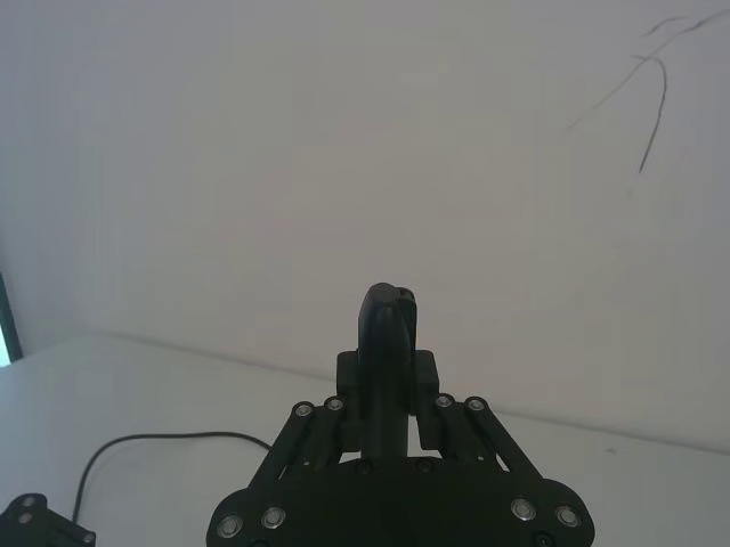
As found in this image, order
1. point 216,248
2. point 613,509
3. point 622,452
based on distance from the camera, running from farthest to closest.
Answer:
point 216,248 > point 622,452 > point 613,509

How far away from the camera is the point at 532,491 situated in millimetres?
104

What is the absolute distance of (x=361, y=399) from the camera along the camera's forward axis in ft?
0.501

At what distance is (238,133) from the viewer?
547mm

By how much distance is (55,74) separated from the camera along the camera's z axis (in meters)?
0.619

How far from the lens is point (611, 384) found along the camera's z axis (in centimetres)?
49.9

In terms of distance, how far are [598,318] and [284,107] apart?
42.0 cm

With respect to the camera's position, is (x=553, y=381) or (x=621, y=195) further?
(x=553, y=381)

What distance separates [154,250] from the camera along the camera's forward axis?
0.638 m

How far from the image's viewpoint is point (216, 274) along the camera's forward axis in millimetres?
616

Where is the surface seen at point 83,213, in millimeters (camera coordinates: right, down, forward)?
(-430, -93, 687)

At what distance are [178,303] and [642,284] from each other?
0.594 m

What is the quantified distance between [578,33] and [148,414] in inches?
24.38

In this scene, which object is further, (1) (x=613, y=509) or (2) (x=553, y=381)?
(2) (x=553, y=381)

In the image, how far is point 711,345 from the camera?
453 mm

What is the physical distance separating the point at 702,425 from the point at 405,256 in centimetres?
36.9

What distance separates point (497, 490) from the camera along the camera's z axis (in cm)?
10.4

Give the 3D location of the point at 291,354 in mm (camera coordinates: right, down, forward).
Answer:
(-99, 113, 625)

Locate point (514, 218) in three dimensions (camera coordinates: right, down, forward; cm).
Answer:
(15.9, -5.8, 46.7)

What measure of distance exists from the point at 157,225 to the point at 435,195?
38.7 centimetres

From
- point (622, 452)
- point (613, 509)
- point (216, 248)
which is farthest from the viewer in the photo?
point (216, 248)

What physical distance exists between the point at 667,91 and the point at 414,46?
239mm

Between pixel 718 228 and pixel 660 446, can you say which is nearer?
pixel 718 228
